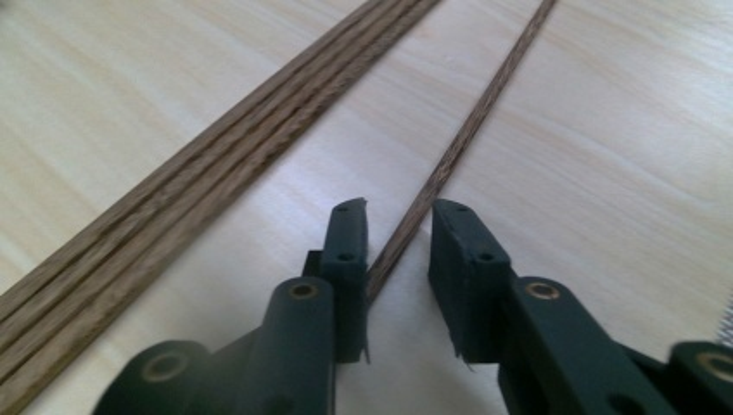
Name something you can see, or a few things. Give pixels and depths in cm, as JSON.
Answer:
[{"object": "single chopstick", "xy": [471, 130], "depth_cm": 13.3}]

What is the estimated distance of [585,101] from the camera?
13.8 centimetres

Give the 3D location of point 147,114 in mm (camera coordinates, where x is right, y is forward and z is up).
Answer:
(-81, 139, 34)

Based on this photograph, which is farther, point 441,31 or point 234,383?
point 441,31

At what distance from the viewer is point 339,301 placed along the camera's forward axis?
0.07 meters

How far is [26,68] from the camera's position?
149 millimetres

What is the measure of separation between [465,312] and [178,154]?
0.10 metres

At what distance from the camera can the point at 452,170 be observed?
0.13m

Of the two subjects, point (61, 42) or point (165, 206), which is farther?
point (61, 42)

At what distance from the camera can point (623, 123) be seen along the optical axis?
0.13 m

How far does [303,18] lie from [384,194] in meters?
0.09

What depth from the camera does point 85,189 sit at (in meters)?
0.13

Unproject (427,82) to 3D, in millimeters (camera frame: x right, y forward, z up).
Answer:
(24, 142, 47)

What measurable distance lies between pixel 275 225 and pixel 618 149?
0.390 ft

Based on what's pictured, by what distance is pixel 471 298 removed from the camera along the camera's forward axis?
0.07 meters

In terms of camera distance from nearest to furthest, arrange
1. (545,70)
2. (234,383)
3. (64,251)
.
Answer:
(234,383)
(64,251)
(545,70)

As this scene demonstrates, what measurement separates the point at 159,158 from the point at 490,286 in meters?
0.12

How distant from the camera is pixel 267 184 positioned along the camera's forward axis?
125 millimetres
